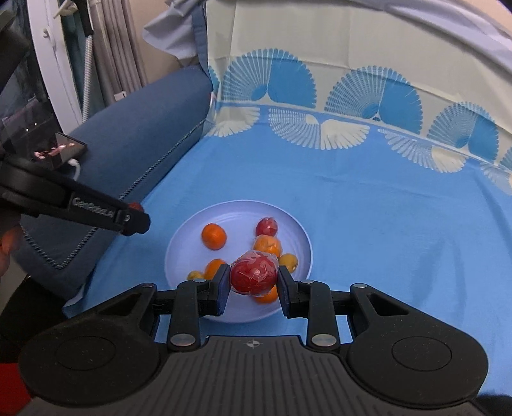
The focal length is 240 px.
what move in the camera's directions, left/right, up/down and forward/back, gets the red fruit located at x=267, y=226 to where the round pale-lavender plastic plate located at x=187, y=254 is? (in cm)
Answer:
Left by 11.4 cm, down by 4.2 cm, back by 0.8 cm
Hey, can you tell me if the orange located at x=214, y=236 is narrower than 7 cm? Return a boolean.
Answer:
True
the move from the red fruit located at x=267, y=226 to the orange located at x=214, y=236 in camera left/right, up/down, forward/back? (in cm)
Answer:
Left by 7.4 cm, down by 1.4 cm, back by 1.4 cm
